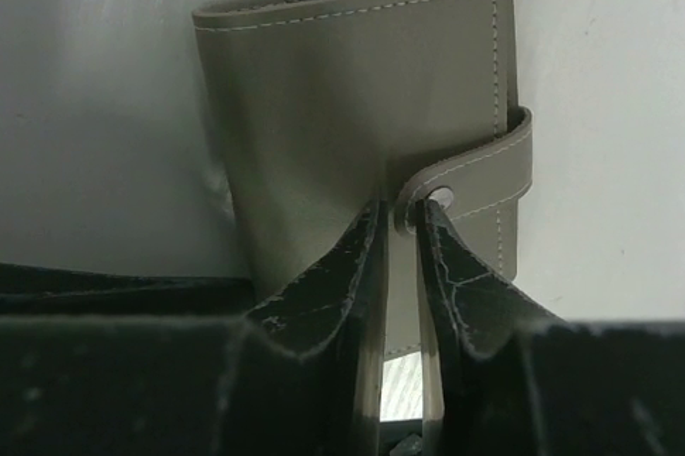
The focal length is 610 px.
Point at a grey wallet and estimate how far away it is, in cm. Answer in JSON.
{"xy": [362, 76], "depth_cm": 14.4}
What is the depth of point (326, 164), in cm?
15.0
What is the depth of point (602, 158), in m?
0.200
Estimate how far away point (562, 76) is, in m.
0.182
